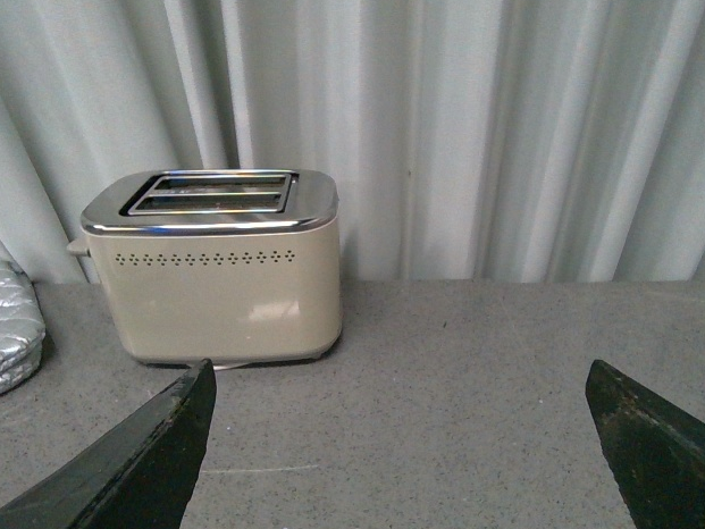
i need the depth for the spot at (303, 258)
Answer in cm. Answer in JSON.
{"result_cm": 43.9}
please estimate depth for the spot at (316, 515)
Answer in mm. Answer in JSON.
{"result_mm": 359}
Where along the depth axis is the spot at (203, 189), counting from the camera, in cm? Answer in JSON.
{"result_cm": 49.3}
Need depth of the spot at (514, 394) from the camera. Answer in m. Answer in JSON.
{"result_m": 0.476}
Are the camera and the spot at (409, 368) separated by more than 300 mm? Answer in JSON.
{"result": true}
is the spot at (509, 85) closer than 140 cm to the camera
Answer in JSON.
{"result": true}
